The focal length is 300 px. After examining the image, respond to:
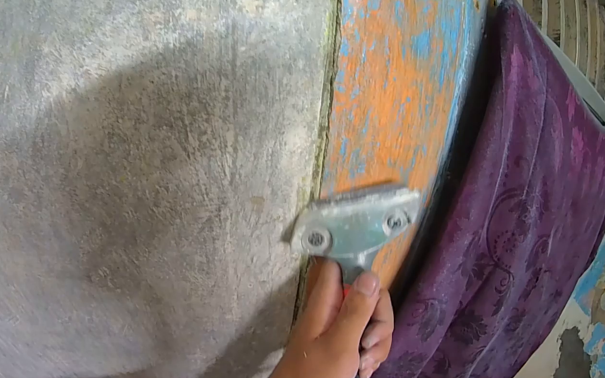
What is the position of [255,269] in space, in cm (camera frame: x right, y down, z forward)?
(-3.8, 6.5, 23.2)

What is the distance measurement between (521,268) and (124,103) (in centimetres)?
45.7

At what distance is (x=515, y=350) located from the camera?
49.6cm

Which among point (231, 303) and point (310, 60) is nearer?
point (310, 60)

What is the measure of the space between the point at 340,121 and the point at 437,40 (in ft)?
0.36

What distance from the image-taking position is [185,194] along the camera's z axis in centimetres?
18.6

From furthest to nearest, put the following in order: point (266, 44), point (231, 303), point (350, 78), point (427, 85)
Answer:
point (231, 303) → point (427, 85) → point (350, 78) → point (266, 44)

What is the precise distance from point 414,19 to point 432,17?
1.9 cm

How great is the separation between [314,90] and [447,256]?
0.594 ft

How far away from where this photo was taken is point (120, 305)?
204 millimetres

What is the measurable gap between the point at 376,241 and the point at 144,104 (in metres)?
0.18

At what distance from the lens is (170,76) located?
0.15m

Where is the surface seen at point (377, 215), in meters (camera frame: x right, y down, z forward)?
(0.056, 0.019, 0.216)

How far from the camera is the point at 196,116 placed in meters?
0.17

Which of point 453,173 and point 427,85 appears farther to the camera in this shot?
point 453,173

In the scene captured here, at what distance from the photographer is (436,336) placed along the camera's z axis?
28.8 cm

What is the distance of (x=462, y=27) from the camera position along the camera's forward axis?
0.655ft

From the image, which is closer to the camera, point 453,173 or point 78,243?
point 78,243

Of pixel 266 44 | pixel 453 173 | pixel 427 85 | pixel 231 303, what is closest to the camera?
pixel 266 44

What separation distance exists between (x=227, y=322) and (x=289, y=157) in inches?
6.46

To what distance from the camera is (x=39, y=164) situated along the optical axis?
13.8 cm

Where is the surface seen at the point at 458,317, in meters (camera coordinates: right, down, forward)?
(0.241, 0.179, 0.369)

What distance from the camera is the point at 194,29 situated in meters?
0.14
